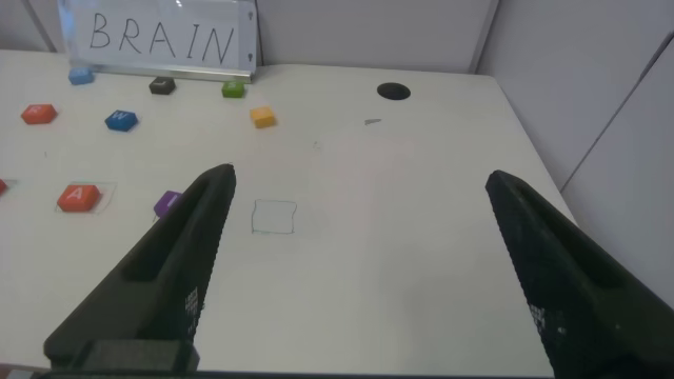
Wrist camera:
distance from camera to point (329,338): 12.0 inches
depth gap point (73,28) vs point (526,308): 10.5 inches
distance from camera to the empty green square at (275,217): 15.7 inches
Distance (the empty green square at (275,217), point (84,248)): 7.9 inches
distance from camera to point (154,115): 20.9 inches
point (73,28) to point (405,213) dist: 25.8 inches
